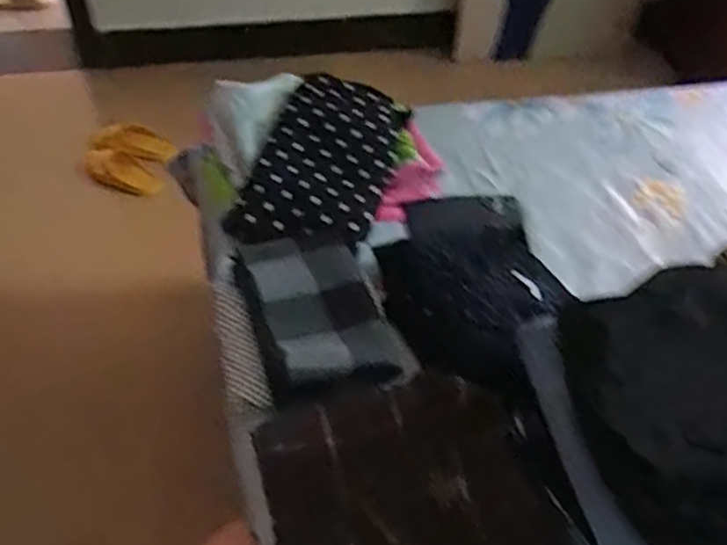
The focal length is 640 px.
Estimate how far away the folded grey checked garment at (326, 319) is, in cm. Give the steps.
Opposite edges: (296, 238), (345, 385)
Actual size ≈ 18.0 cm
Apparent size = √((345 - 296)² + (385 - 238)²) = 155 px
Distance from the camera = focal length × actual size / apparent size = 640 × 18.0 / 155 = 74.3 cm
